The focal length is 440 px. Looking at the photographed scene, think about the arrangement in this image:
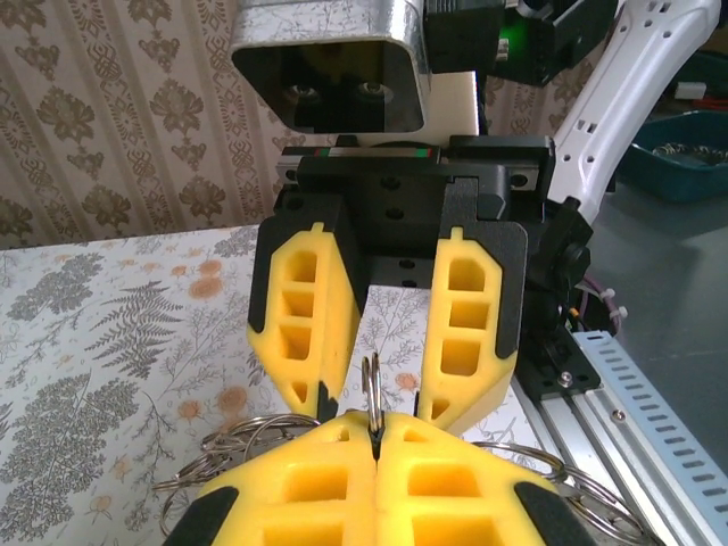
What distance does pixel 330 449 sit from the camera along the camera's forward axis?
75mm

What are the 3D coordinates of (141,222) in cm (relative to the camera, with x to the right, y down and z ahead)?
(-35.0, -7.9, 68.1)

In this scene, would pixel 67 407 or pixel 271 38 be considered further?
pixel 67 407

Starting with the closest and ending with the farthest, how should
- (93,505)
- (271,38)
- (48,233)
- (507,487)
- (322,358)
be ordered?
(507,487)
(271,38)
(322,358)
(93,505)
(48,233)

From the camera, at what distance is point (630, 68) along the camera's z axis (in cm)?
35.5

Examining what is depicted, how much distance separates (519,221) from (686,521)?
0.31 metres

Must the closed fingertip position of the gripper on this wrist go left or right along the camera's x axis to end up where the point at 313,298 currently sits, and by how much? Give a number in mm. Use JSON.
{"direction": "left", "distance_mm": 19}

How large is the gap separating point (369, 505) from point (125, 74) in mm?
644

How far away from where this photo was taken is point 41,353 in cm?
46.1

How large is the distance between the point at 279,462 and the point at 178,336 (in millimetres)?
448

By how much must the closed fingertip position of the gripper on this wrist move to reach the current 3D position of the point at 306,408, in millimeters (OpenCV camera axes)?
(-20, 5, 35)

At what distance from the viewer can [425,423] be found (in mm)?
84

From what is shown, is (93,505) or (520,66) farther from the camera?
(93,505)

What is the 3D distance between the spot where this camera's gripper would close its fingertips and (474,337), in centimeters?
4.4

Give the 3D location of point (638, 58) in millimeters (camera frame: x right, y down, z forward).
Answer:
(218, -173, 353)

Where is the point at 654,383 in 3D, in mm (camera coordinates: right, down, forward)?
(270, 104, 413)

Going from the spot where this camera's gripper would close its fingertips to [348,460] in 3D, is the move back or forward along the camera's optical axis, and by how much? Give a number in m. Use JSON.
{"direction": "back", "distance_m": 0.022}

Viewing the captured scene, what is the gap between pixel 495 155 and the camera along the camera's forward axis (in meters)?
0.15

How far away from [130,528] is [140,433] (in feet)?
0.27

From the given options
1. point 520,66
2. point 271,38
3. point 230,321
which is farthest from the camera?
point 230,321

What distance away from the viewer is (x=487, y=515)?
59 mm

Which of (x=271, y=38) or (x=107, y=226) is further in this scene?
(x=107, y=226)

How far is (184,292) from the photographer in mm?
531

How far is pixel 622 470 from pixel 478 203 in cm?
32.7

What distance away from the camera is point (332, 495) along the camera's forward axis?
0.237ft

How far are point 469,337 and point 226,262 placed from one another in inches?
19.77

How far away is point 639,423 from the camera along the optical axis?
1.246 feet
